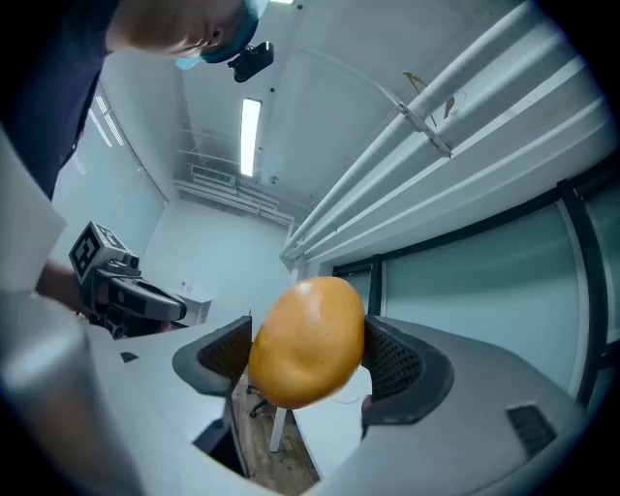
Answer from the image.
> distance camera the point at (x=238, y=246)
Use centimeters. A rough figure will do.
306 cm
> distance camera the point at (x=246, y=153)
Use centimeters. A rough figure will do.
176 cm
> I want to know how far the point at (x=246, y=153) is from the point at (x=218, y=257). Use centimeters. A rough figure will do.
213 cm
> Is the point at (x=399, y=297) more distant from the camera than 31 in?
yes
